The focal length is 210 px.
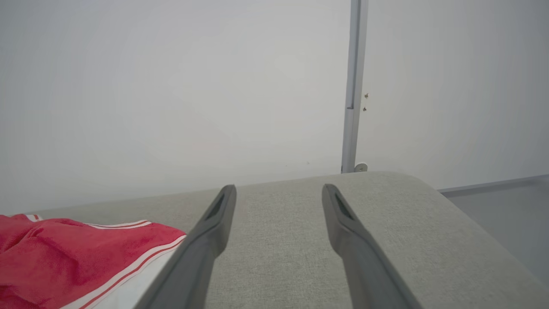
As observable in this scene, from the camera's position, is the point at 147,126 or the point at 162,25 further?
the point at 147,126

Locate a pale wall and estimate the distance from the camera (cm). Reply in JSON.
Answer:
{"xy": [171, 86], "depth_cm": 50.7}

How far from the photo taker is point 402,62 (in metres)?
0.59

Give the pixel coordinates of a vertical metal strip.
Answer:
(352, 86)

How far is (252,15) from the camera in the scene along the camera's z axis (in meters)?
0.46

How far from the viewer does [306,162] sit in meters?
0.64

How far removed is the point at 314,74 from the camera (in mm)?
527

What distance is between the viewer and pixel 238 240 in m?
0.32

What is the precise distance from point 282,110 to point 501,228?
0.88 m

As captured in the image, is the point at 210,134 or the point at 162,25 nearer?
the point at 162,25

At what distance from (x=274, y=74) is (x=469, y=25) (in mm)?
578

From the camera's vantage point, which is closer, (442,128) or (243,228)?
(243,228)

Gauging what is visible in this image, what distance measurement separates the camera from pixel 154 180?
61.2 cm

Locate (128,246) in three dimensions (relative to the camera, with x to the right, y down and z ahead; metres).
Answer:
(-0.176, 0.113, 0.253)

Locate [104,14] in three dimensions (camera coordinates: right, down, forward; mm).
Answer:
(-352, -291, 427)

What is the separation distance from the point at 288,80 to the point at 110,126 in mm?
467

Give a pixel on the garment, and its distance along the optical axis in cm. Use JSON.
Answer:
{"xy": [64, 258], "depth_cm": 21.9}

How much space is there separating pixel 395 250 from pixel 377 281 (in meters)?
0.29

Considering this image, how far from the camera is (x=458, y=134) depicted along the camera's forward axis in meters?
0.73

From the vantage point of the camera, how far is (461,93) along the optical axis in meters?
0.66
